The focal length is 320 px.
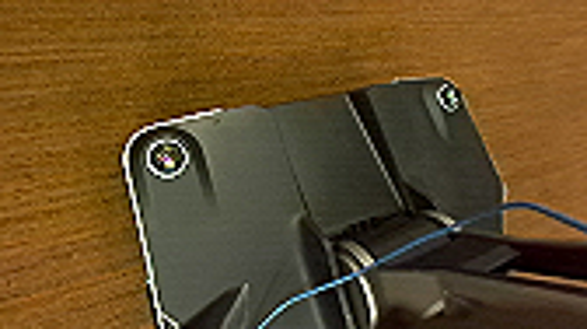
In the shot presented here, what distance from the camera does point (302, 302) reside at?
0.427 meters

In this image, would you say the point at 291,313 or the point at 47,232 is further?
the point at 47,232

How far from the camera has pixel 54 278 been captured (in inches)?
21.99

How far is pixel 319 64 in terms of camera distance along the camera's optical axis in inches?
27.84

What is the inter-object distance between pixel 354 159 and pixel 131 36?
55.1cm

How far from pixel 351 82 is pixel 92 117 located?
517 mm

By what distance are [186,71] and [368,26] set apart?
0.466 metres

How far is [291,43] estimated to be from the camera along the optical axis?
0.729 metres

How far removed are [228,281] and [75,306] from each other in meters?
0.377

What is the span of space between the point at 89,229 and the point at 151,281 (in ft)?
0.801

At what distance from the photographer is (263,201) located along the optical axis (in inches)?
18.29

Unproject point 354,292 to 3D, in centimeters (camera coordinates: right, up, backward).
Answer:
(7.8, -16.2, -40.2)

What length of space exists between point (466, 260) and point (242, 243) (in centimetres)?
27.4

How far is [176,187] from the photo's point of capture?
0.436 m

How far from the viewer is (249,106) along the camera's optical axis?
1.666ft

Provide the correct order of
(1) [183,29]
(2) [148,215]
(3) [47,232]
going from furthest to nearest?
1. (1) [183,29]
2. (3) [47,232]
3. (2) [148,215]

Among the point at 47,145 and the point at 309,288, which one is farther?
the point at 47,145

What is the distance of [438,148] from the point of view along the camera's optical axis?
59.7 cm

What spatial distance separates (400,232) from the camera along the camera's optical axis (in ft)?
1.390

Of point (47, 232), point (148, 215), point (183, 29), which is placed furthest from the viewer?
point (183, 29)

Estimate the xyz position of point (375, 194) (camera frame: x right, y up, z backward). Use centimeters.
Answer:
(14.4, -5.2, -55.7)

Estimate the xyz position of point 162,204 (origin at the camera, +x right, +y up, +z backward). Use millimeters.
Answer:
(-175, -53, -424)

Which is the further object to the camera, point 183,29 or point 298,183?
point 183,29
